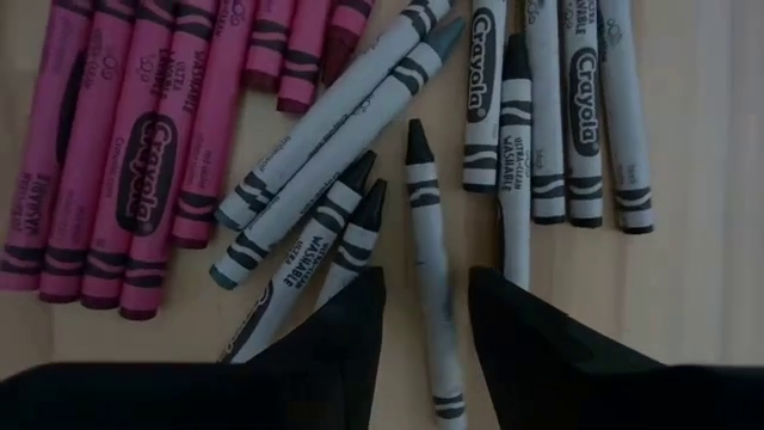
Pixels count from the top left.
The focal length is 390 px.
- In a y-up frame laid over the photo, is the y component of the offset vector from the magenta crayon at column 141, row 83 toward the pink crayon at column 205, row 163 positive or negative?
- Negative
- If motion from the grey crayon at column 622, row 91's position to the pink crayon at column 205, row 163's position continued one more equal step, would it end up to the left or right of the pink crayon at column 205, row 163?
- Left
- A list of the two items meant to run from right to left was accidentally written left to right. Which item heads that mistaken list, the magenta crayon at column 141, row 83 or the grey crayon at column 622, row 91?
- The magenta crayon
